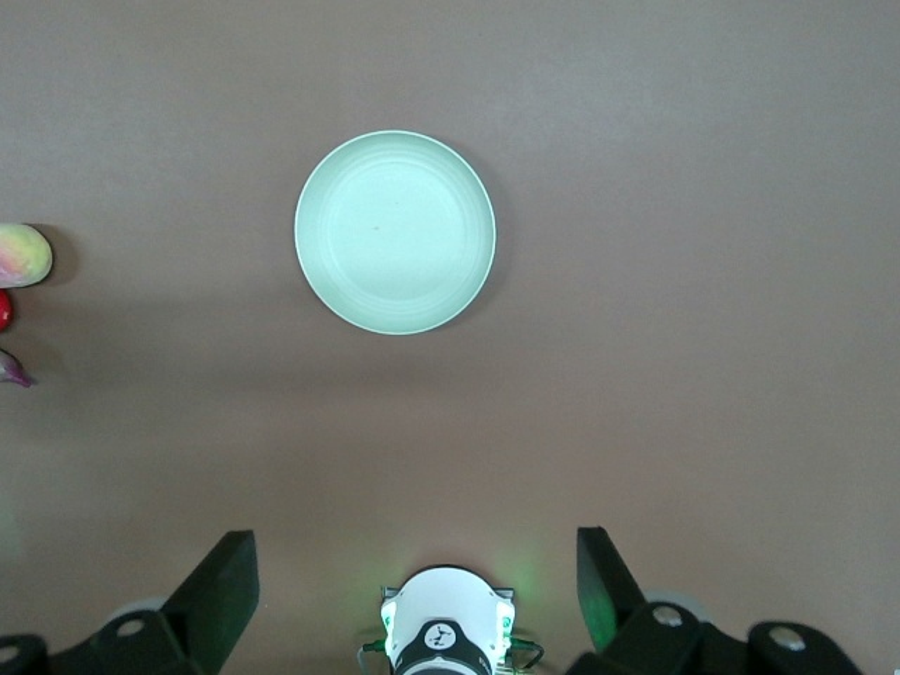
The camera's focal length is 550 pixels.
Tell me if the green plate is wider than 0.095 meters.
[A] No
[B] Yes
[B]
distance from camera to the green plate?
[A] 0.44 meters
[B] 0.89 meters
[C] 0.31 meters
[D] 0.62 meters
[D]
